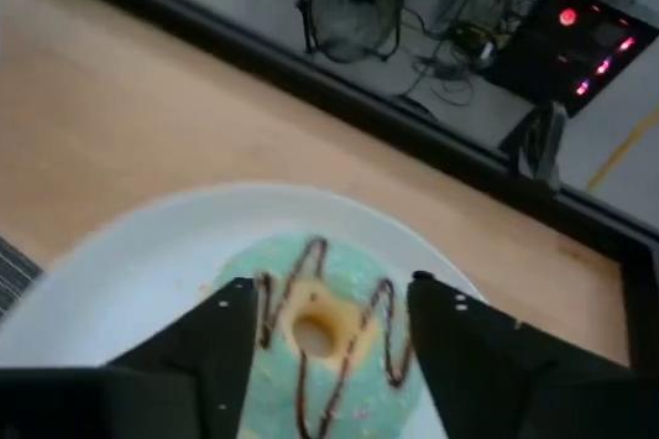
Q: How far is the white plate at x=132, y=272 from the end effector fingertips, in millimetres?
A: 86
